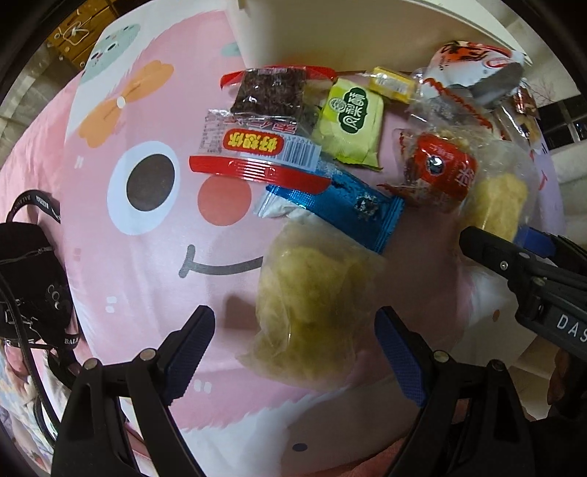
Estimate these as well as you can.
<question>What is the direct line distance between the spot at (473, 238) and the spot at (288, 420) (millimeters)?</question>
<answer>About 178 mm.</answer>
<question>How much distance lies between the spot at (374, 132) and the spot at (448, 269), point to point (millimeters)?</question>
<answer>Around 110 mm.</answer>
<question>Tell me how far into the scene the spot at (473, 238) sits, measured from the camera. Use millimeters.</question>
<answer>104 mm.</answer>
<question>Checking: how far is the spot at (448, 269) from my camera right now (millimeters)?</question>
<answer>It's about 138 mm away.</answer>
